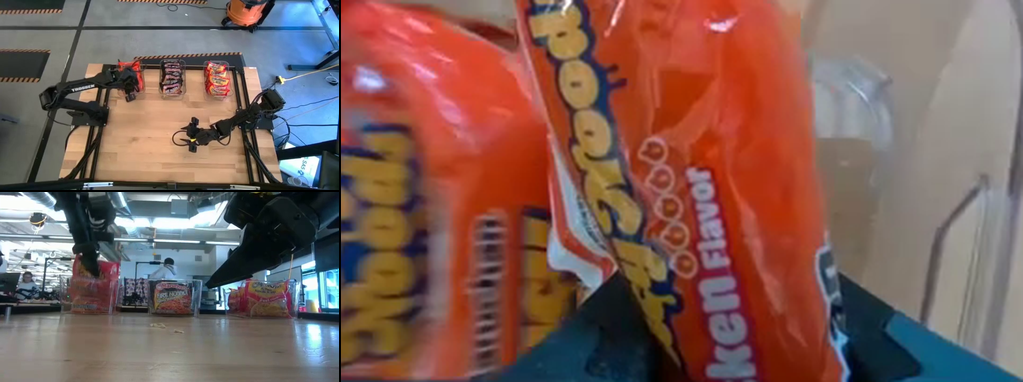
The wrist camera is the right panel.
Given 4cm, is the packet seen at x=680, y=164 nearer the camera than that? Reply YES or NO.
NO
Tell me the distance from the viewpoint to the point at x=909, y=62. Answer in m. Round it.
0.21m
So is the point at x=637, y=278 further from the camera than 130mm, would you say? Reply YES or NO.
NO
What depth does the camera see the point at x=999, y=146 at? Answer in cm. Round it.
21cm
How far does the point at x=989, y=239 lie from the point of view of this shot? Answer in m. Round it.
0.21m
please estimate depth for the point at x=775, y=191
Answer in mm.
62mm
